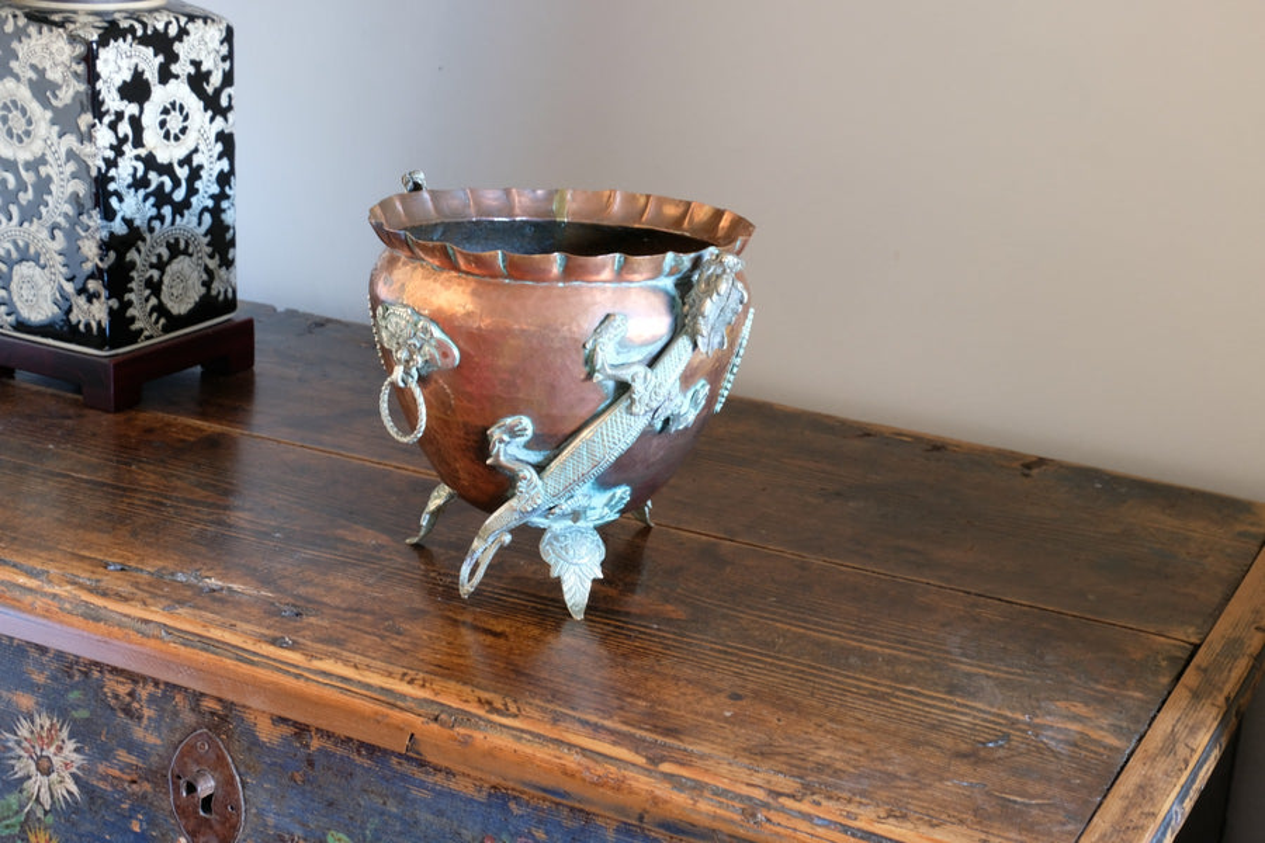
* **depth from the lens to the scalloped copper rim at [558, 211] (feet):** 4
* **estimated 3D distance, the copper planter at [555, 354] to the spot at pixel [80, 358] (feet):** 2
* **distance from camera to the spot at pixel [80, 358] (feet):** 5
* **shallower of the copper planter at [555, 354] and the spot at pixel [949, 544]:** copper planter at [555, 354]
